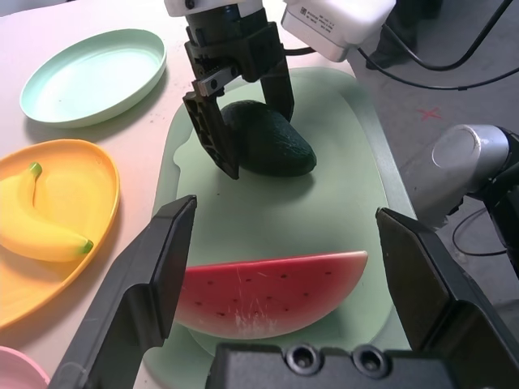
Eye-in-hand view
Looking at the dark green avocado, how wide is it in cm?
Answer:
About 4.5 cm, judging by the image.
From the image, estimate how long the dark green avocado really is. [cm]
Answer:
I'd put the dark green avocado at 6.4 cm.
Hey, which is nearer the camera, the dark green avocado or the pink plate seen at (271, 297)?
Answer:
The nearer one is the pink plate.
